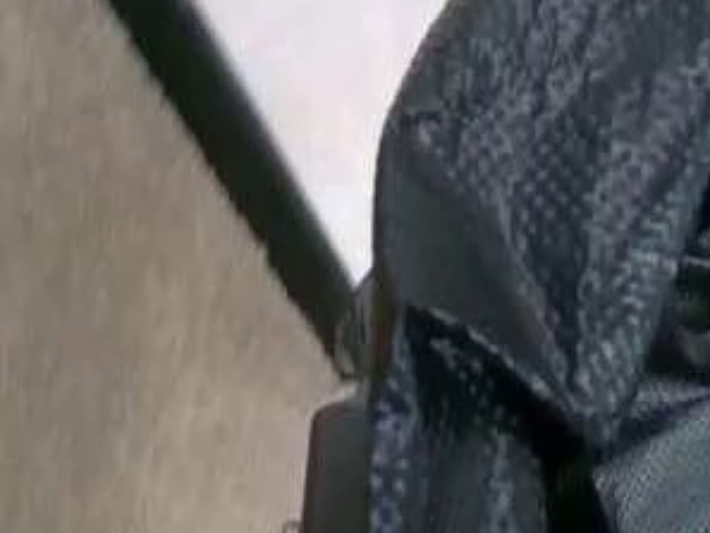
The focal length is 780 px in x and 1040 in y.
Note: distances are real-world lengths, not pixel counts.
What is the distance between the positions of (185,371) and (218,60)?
0.15m

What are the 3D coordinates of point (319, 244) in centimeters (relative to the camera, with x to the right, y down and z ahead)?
(-2.5, -1.0, 56.4)

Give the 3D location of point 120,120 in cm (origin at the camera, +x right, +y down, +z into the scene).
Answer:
(-13.8, -6.3, 47.1)

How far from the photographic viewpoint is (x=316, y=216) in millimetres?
547

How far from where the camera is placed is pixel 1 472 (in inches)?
15.03

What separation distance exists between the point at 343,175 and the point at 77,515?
0.751 feet

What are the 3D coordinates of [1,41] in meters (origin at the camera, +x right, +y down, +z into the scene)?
(-0.181, -0.085, 0.411)

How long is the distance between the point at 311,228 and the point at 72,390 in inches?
7.64

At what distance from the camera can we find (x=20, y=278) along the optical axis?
0.40 m

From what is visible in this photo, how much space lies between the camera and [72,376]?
424 millimetres

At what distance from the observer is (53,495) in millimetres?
405

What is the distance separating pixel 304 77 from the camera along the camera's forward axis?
474mm

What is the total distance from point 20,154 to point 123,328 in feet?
0.30

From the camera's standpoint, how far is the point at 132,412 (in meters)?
0.46

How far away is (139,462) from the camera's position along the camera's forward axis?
18.03 inches

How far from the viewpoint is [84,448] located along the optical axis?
0.43 meters

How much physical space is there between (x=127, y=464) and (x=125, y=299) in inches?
2.87

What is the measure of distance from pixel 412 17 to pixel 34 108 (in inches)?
8.06
